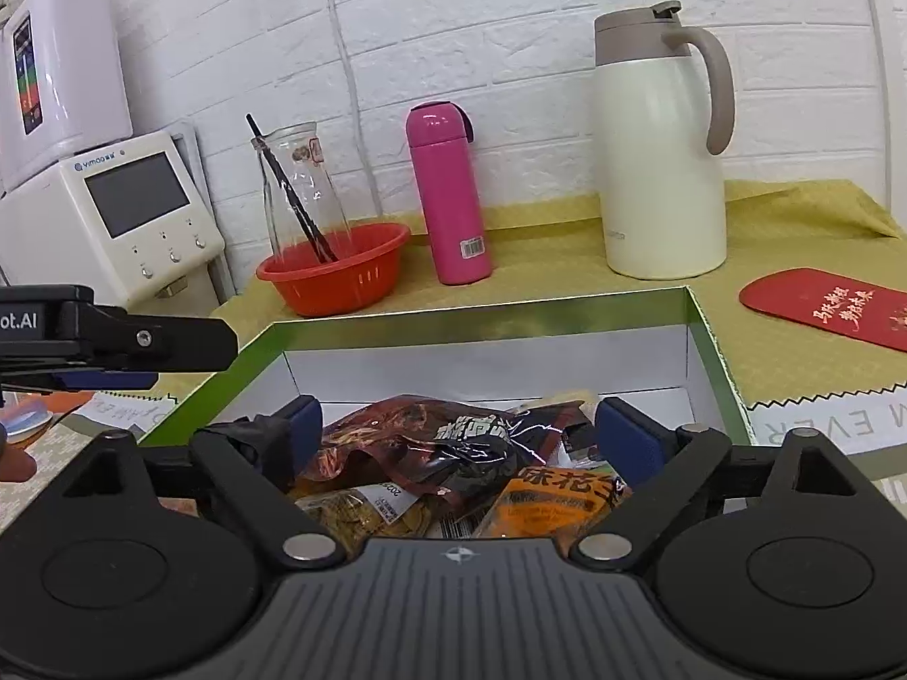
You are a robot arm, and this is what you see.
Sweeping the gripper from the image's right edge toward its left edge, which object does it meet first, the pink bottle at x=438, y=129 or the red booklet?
The red booklet.
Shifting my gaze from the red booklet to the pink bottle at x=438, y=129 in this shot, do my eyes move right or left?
Left.
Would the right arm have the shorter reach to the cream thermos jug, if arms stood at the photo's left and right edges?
Yes.
